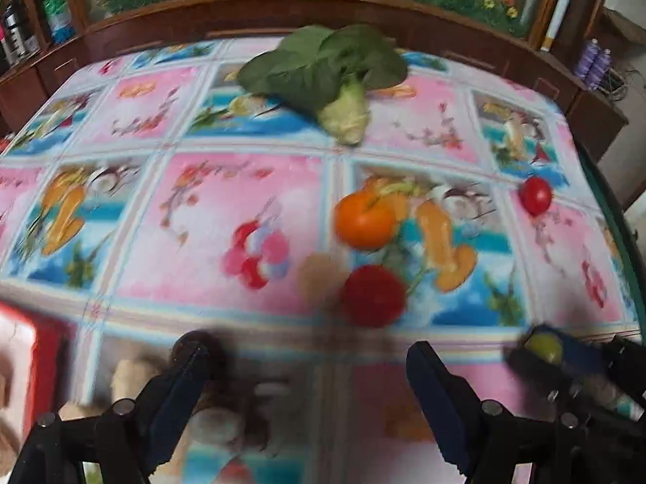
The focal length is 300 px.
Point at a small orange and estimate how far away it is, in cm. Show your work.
Position in the image: (365, 217)
Edge pixels: (337, 204), (392, 237)
Size in pixels = sqrt((392 - 337)^2 + (237 - 204)^2) = 64 px
Physical size ≈ 3.6 cm
Depth = focal length * physical size / size in pixels = 300 * 3.6 / 64 = 16.9 cm
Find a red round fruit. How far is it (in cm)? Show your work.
Position in the image: (373, 293)
Edge pixels: (340, 296), (405, 296)
Size in pixels = 405 - 340 = 65 px
Physical size ≈ 3.1 cm
Depth = focal length * physical size / size in pixels = 300 * 3.1 / 65 = 14.3 cm
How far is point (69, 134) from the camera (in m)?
0.234
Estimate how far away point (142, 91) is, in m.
0.260
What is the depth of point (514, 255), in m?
0.181
